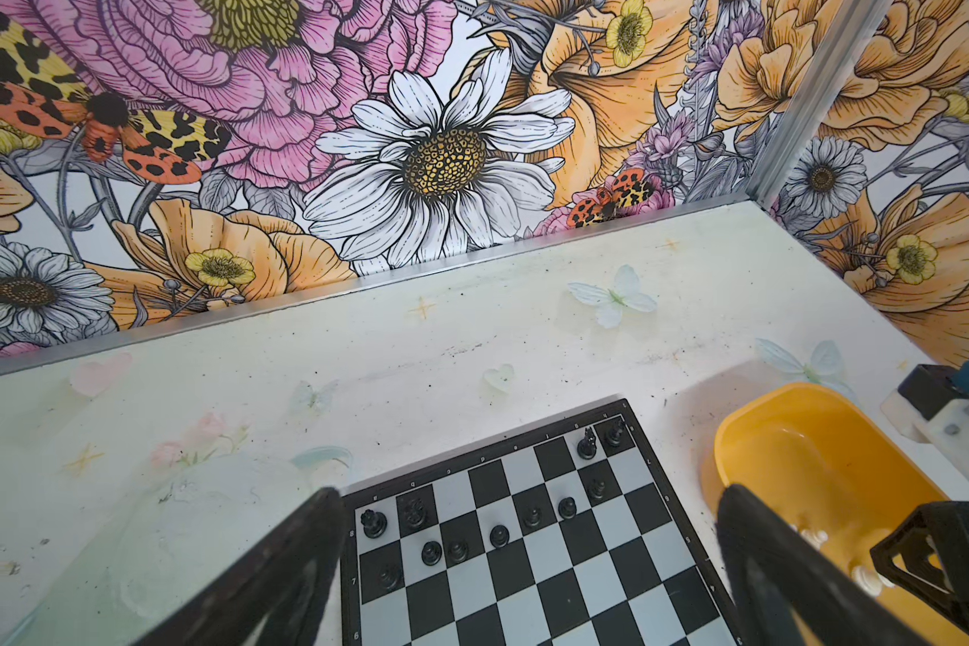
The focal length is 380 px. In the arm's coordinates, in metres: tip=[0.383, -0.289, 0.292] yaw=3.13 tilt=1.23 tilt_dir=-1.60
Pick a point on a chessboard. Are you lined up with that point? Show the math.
Chessboard: at (530, 542)
Going straight down, the gripper lands at: (510, 630)
Error right in the image ≈ 0.014 m
Error up in the image ≈ 0.052 m
Image right, in the arm's axes = (cos(yaw), sin(yaw)) = (cos(3.13), sin(3.13)) = (-1.000, 0.012)
Image up, in the arm's axes = (-sin(yaw), cos(yaw)) = (-0.012, -1.000)
Move = error right × image right + error up × image up = 0.014 × (-1.000, 0.012) + 0.052 × (-0.012, -1.000) = (-0.015, -0.052) m
Target = tip + move = (0.383, -0.289) + (-0.015, -0.052) = (0.368, -0.341) m
Distance to move = √((-0.015)² + (-0.052)²) = 0.054 m
Lined up (within 0.02 m)? 0.054 ≥ 0.02, so no
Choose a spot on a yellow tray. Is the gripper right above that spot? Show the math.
Yellow tray: at (799, 445)
Going straight down, the gripper lands at: (510, 630)
Error right in the image ≈ 0.293 m
Error up in the image ≈ 0.137 m
Image right, in the arm's axes = (cos(yaw), sin(yaw)) = (cos(3.13), sin(3.13)) = (-1.000, 0.012)
Image up, in the arm's axes = (-sin(yaw), cos(yaw)) = (-0.012, -1.000)
Move = error right × image right + error up × image up = 0.293 × (-1.000, 0.012) + 0.137 × (-0.012, -1.000) = (-0.295, -0.133) m
Target = tip + move = (0.383, -0.289) + (-0.295, -0.133) = (0.088, -0.422) m
Distance to move = √((-0.295)² + (-0.133)²) = 0.324 m
Lined up (within 0.02 m)? 0.324 ≥ 0.02, so no
